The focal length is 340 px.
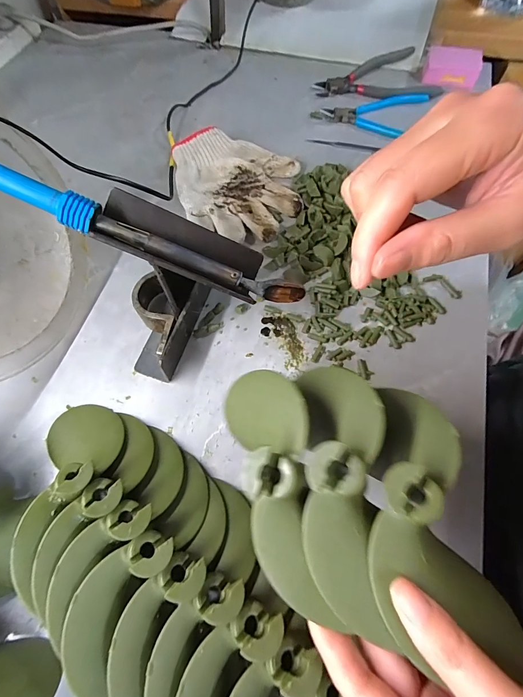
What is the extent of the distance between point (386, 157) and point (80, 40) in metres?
0.766

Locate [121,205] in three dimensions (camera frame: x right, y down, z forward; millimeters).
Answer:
(-111, -112, 258)

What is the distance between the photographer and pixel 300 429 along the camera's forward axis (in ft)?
0.643

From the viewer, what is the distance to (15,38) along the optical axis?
22.98 inches

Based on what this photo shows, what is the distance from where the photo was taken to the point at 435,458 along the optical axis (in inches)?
7.90

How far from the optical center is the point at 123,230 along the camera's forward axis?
25.5cm

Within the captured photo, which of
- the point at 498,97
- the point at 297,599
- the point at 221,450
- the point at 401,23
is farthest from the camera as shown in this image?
the point at 401,23

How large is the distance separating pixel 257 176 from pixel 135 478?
37.0 cm

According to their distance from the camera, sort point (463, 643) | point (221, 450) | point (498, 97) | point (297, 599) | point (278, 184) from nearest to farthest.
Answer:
point (498, 97) < point (463, 643) < point (297, 599) < point (221, 450) < point (278, 184)

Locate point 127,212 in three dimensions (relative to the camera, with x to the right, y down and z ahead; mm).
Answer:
(-107, -108, 261)

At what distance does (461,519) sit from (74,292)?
391 mm

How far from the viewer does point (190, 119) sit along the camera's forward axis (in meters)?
0.494

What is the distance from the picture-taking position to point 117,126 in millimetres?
492

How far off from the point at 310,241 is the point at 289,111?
26.6 centimetres

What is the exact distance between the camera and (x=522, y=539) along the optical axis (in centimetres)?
31.1

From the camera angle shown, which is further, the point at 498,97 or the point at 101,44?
the point at 101,44

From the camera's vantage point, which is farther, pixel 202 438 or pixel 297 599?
pixel 202 438

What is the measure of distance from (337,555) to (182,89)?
64.6cm

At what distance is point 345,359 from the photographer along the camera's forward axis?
32.8 cm

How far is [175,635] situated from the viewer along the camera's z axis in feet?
0.649

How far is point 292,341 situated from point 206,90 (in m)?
0.464

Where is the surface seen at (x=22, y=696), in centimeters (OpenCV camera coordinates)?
(-14.2, 20.5, 19.7)
